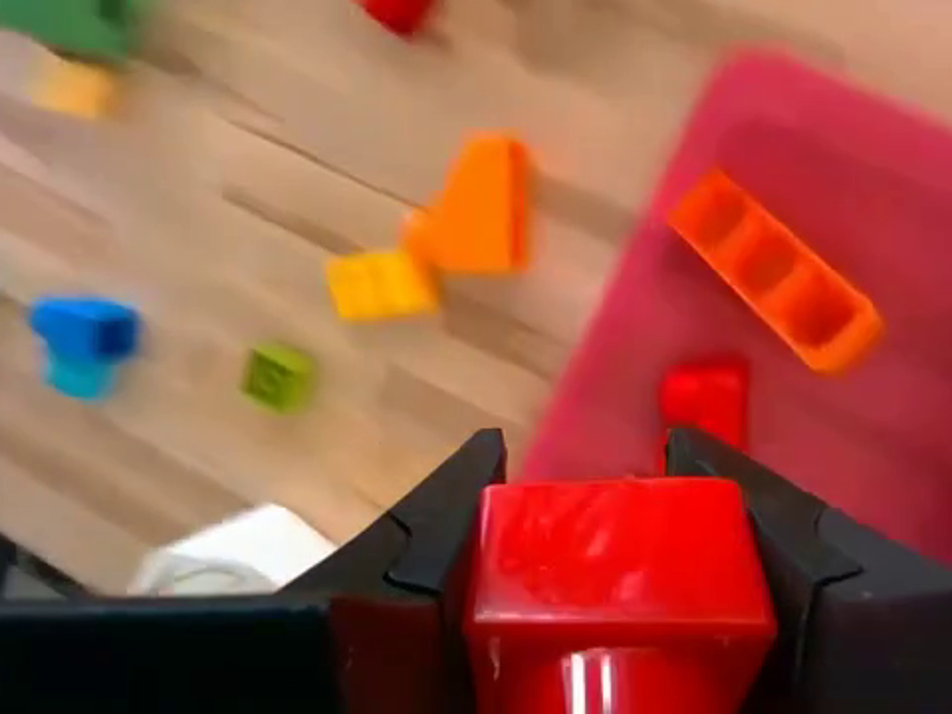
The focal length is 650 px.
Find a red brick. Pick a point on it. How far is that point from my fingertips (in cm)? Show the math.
Where the fingertips would meet: at (598, 463), depth ≈ 10.9 cm
Red brick: at (619, 578), depth ≈ 6.8 cm
Forward = object depth − fingertip depth = 6.8 − 10.9 = -4.1 cm
Right of the fingertips ≈ -0.2 cm
Down from the fingertips ≈ 0.5 cm
Distance = √(forward² + right² + down²) = √((-4.1)² + (-0.2)² + 0.5²) = 4.1 cm
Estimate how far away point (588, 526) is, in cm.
7.3
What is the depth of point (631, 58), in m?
0.30
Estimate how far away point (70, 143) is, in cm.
40.4
